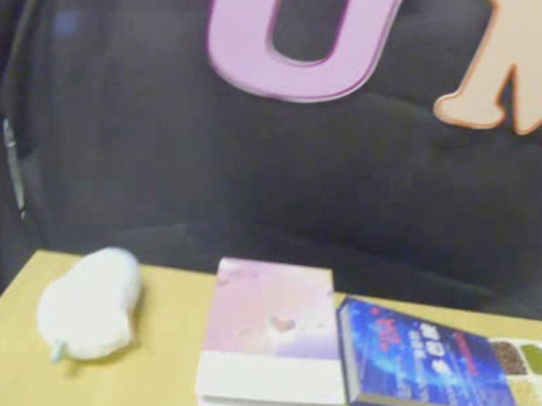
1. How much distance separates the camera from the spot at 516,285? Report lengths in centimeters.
It's about 77.9 centimeters away.
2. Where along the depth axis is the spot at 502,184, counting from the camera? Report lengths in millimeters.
Depth: 703 millimeters.
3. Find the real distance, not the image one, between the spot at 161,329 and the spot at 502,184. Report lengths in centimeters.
The distance is about 63.2 centimeters.
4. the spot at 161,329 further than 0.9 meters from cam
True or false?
false
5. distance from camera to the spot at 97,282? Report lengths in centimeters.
About 56.5 centimeters.
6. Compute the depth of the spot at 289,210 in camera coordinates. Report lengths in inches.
32.3 inches.
